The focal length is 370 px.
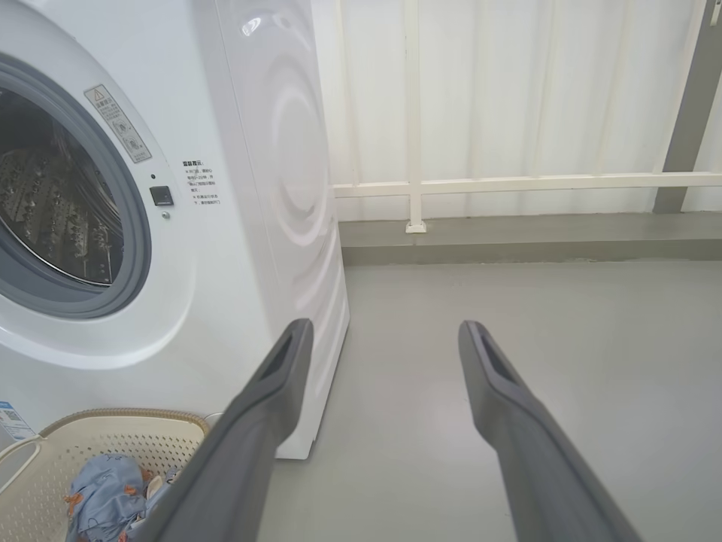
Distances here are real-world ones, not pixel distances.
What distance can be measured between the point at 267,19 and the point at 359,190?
76.0cm

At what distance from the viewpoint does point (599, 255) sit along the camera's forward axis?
1.08m

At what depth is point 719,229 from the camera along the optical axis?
3.394 feet

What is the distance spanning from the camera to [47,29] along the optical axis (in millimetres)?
333

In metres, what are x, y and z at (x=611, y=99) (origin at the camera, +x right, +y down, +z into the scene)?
(0.699, -0.479, 0.997)

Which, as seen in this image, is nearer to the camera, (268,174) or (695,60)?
(268,174)

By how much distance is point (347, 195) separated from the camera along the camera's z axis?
1206 millimetres

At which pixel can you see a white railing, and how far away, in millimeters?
[570,183], 1096 millimeters

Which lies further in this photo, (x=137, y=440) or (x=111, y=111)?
(x=137, y=440)

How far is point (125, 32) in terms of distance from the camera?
31.5cm

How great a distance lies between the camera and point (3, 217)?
537 millimetres

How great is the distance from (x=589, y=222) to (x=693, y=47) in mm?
525

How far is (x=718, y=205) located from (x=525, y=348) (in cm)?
95.4

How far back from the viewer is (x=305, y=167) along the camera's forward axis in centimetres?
59.1

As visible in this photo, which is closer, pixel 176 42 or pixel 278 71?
pixel 176 42

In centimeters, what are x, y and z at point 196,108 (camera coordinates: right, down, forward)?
(-15.0, -14.9, 34.0)

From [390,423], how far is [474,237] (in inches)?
28.56

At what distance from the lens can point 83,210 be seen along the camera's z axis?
65.6 centimetres
